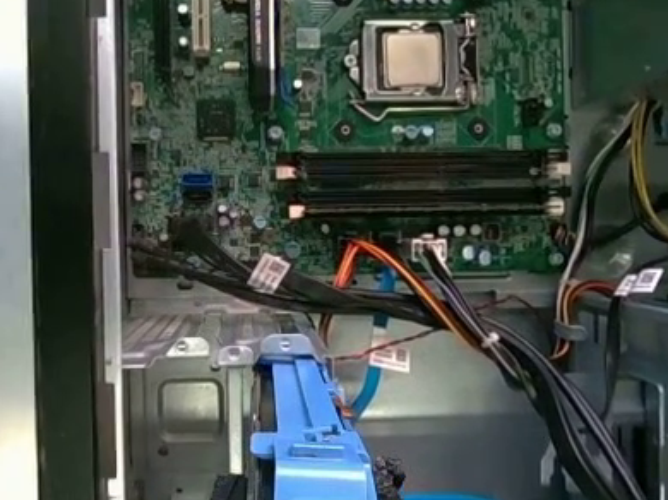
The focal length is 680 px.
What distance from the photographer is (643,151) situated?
0.410 m

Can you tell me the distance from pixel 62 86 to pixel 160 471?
249mm

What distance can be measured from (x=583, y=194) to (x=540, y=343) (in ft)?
0.289

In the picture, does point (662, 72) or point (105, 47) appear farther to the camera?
point (662, 72)

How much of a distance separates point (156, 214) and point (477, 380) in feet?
0.688

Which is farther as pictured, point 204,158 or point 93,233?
point 204,158

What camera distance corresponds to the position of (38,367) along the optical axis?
20.8 centimetres

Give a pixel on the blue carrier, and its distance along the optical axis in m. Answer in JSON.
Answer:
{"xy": [310, 480], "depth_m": 0.124}

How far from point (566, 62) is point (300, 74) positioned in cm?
15.3

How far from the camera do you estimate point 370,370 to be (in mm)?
337

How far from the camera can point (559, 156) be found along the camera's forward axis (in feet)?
1.252

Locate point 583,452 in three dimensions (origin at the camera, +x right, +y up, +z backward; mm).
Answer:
(103, -85, -295)

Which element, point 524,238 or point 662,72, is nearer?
point 662,72

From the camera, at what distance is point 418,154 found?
376 millimetres

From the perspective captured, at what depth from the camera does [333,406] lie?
17.2 cm

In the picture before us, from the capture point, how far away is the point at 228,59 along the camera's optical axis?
36.7 cm

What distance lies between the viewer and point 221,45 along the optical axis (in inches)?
14.37

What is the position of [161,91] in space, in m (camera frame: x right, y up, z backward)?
(-0.094, 0.087, -0.363)
